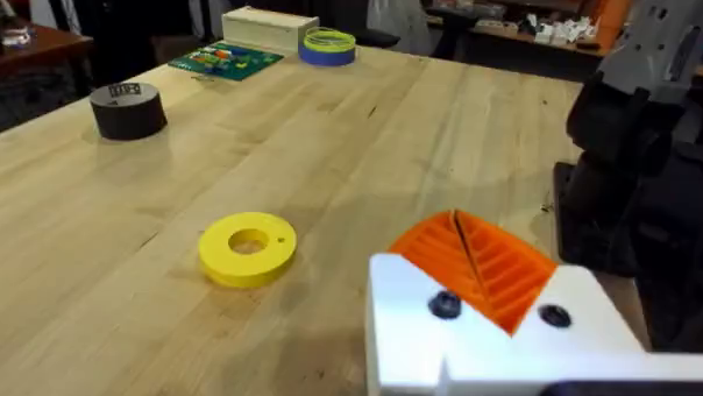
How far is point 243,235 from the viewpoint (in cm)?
40.9

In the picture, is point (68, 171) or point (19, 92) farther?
point (19, 92)

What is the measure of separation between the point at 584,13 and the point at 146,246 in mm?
1858

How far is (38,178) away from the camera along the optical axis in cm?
48.0

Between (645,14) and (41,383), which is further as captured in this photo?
(645,14)

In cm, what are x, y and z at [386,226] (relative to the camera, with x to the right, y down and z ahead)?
(3.8, 3.0, 45.0)

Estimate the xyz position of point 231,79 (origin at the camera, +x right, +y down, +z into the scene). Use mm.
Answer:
(-216, -211, 761)

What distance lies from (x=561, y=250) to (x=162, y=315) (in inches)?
14.73

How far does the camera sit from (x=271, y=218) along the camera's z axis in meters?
0.423

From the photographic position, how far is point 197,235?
419 mm

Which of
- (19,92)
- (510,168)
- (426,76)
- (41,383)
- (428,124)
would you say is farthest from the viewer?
(19,92)

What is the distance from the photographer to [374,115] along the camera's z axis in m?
0.678

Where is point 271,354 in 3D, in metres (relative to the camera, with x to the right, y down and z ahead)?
(-0.060, 0.117, 0.316)

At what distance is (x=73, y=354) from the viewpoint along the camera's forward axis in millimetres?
305

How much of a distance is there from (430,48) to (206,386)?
1658 mm

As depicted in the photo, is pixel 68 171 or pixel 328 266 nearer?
pixel 328 266

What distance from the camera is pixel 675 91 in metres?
0.365

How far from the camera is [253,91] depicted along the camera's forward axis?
724 millimetres

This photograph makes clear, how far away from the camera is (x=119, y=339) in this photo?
0.318 meters

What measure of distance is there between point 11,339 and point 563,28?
179.7cm

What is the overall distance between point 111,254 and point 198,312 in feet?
0.382

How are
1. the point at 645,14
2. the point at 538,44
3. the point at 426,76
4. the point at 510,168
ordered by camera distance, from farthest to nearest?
1. the point at 538,44
2. the point at 426,76
3. the point at 510,168
4. the point at 645,14

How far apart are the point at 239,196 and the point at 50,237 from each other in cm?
18.1
